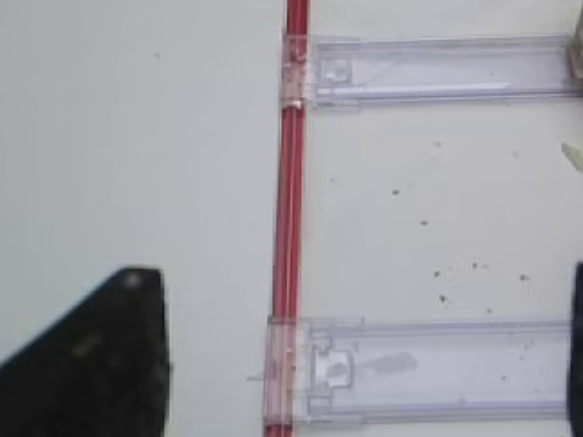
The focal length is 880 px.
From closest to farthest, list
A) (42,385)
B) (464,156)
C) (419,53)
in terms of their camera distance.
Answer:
(42,385), (464,156), (419,53)

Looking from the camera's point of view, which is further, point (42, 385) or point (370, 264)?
point (370, 264)

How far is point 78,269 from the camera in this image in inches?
14.68

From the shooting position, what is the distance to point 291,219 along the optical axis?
0.373 metres

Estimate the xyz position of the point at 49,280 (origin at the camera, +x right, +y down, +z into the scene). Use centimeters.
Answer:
(-9.7, 2.4, 37.2)

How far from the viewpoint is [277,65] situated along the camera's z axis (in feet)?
1.350

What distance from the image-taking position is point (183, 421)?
1.114 feet

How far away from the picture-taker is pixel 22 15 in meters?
0.441

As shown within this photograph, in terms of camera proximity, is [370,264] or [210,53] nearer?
[370,264]

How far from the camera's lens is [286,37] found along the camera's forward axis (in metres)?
0.419

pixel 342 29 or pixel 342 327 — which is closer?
pixel 342 327

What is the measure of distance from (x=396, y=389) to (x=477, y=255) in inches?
2.49

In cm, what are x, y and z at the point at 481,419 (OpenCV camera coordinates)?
(6.9, 7.2, 32.6)

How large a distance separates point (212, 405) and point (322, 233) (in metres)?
0.080

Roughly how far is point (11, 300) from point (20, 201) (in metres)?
0.045

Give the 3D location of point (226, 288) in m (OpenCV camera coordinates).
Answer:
(-0.026, 0.027, 0.362)

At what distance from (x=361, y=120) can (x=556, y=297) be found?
114mm

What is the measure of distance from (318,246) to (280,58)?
10.0cm

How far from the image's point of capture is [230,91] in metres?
0.407

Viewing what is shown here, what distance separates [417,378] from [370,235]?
6.2 cm

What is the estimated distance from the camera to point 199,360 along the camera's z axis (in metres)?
0.349

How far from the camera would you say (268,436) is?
1.094 feet

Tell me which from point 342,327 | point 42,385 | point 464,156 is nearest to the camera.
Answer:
point 42,385
